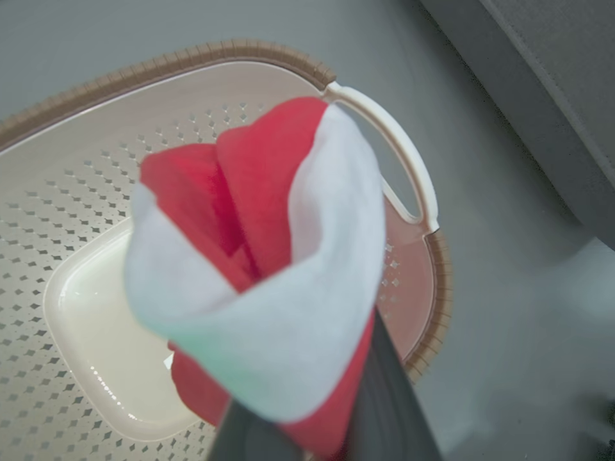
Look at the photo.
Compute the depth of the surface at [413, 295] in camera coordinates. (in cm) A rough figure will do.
~19 cm
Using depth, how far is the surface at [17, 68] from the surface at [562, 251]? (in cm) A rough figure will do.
~67 cm
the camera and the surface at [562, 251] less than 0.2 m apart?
No
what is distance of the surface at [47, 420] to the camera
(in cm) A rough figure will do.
~23 cm
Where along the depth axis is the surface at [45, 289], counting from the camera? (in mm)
~273 mm
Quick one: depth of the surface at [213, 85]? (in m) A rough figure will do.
~0.20 m
